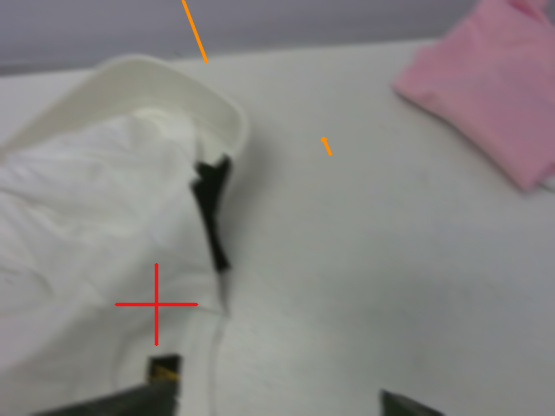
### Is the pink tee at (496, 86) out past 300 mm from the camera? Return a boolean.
True

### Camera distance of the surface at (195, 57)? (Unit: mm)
541 mm.

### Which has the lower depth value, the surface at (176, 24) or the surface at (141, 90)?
The surface at (141, 90).

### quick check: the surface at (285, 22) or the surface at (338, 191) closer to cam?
The surface at (338, 191).

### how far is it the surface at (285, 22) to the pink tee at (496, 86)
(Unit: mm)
288 mm.

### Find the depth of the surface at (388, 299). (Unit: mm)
326 mm.

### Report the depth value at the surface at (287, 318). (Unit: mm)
332 mm.

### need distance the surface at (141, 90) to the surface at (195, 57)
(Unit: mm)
141 mm.

